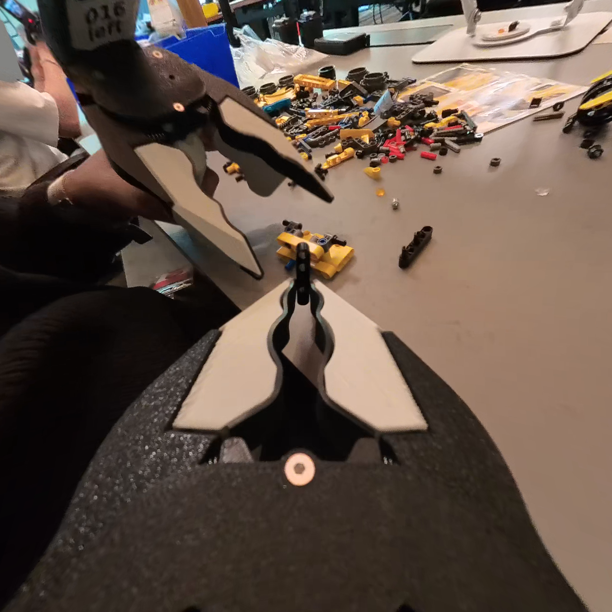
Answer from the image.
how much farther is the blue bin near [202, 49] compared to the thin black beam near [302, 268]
318 millimetres.

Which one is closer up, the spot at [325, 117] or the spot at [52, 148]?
The spot at [325, 117].

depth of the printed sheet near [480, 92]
308 millimetres.

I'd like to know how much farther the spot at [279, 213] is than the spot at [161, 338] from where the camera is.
59 millimetres.

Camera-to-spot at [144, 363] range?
174 millimetres.

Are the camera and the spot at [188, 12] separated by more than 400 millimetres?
Yes.

